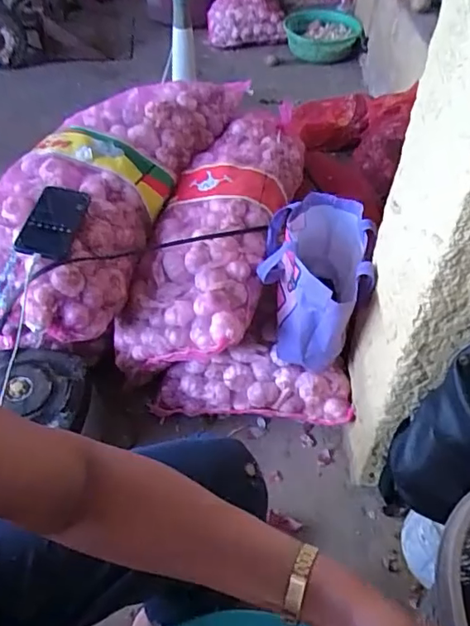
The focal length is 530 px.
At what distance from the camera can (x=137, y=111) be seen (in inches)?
42.00

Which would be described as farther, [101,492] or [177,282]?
[177,282]

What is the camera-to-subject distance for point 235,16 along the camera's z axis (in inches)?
84.81

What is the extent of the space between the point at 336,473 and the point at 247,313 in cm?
33.6

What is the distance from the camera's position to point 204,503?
37.8 cm

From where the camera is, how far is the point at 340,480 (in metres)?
0.939

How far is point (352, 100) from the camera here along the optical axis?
1.691 m

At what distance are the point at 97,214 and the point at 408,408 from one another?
1.967 ft

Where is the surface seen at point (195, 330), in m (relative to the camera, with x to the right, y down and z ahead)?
(-0.062, 0.027, 0.837)

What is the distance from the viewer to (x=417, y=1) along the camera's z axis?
1499 mm

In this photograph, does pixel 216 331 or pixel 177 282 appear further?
pixel 177 282

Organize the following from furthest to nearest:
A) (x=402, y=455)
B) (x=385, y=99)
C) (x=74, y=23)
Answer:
(x=74, y=23) > (x=385, y=99) > (x=402, y=455)

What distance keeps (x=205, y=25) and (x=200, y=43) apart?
25.0 cm

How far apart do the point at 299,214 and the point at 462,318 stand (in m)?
0.375

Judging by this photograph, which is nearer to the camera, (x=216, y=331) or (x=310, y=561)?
(x=310, y=561)

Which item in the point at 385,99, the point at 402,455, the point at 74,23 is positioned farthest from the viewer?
the point at 74,23

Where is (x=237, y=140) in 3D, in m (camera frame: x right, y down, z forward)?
(0.005, -0.377, 1.142)

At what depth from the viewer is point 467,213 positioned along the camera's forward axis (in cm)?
50.4

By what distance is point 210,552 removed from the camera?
0.367 metres

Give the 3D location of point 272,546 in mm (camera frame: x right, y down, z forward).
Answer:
(26, 159, 363)

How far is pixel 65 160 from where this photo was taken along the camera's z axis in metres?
0.963

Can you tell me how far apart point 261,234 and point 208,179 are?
167mm

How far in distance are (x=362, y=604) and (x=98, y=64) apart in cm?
234.9
